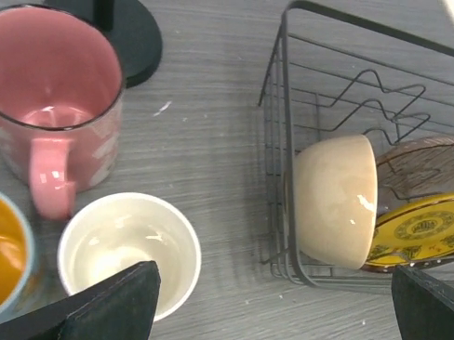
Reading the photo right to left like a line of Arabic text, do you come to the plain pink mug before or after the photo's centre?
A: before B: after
B
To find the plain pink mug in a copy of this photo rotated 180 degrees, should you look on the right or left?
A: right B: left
A
